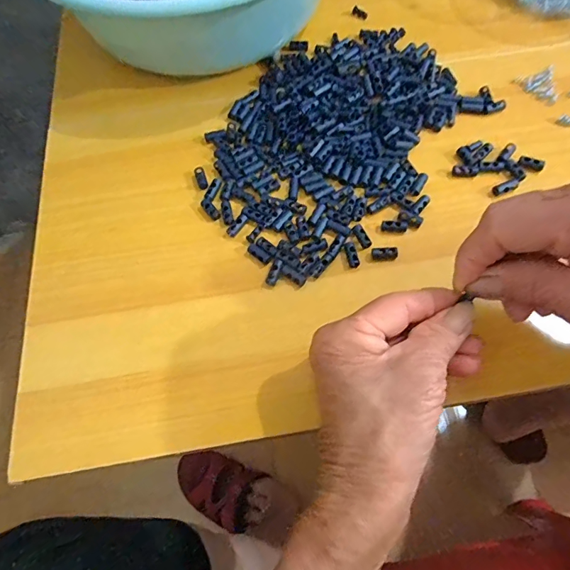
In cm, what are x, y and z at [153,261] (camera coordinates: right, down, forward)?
(-9.8, -1.7, 31.5)

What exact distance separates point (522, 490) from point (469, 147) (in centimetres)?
58.9

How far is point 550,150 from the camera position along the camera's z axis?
1.113ft

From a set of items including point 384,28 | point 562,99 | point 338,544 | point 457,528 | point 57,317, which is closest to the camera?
point 338,544

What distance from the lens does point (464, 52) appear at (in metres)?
0.391

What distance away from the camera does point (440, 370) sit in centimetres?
20.3

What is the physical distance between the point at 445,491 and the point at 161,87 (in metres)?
0.684

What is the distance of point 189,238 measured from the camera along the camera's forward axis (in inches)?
12.68

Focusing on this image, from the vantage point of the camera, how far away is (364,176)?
331 mm

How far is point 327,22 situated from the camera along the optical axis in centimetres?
41.2

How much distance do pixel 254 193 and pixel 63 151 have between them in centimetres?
17.5

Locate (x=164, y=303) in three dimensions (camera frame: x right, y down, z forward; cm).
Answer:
(-8.5, 1.3, 29.9)

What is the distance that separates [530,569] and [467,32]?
562mm

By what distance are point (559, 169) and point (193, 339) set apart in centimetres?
31.0

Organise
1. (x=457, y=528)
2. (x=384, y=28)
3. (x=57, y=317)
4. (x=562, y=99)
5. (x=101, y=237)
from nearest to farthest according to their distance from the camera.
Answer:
(x=57, y=317) < (x=101, y=237) < (x=562, y=99) < (x=384, y=28) < (x=457, y=528)

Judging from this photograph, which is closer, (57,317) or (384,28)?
(57,317)

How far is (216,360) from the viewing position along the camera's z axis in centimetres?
28.0

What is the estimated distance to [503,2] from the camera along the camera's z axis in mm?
420

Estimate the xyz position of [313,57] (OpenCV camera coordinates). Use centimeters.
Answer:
(2.7, -21.2, 39.4)

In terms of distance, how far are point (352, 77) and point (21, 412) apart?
14.43 inches

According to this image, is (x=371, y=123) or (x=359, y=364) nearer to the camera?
(x=359, y=364)

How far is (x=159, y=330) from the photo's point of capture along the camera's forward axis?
0.953 ft
